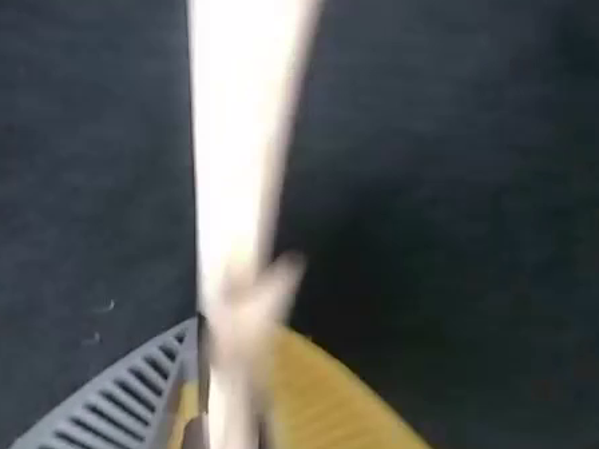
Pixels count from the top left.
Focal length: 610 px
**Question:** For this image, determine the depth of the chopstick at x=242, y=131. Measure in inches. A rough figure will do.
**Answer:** 4

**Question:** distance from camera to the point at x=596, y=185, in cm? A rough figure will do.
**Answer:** 11

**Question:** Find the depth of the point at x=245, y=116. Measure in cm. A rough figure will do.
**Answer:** 10

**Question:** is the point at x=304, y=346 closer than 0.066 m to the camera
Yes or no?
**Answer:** No.

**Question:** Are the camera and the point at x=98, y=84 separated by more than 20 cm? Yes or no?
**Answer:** No.

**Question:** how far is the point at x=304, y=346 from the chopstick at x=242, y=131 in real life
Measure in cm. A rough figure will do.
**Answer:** 4

